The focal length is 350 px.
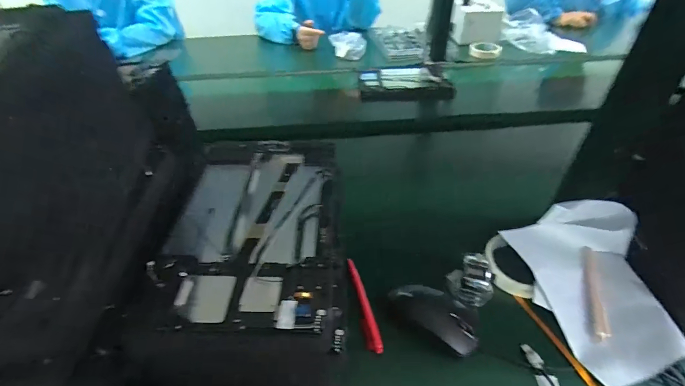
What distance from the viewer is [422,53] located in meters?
1.049

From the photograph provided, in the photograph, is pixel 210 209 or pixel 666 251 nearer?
pixel 210 209

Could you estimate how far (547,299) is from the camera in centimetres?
42.3

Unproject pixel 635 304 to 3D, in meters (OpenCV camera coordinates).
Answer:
(0.351, 0.134, 0.418)

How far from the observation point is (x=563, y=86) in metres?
1.501

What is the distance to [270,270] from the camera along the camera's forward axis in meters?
0.286

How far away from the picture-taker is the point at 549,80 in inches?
60.73

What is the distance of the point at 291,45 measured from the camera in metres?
1.235

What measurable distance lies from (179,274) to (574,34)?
168.0cm

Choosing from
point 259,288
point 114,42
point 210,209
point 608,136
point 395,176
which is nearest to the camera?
point 259,288

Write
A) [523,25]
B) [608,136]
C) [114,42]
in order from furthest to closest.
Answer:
1. [523,25]
2. [114,42]
3. [608,136]

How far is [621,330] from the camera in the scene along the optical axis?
0.395m

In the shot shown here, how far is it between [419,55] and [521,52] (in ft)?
1.229

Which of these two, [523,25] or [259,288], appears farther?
[523,25]

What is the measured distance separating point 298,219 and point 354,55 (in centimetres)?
87.2

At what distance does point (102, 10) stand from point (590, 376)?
163.1 cm

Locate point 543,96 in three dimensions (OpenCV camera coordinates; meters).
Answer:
(0.922, -0.442, 1.606)

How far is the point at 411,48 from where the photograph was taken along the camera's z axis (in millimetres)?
1075

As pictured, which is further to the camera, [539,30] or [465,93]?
[465,93]

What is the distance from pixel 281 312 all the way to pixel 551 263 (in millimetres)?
371

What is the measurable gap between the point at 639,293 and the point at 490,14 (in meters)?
0.967

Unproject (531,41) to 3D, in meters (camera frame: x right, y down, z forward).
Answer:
(0.604, -0.485, 1.121)

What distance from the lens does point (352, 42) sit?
1.088m
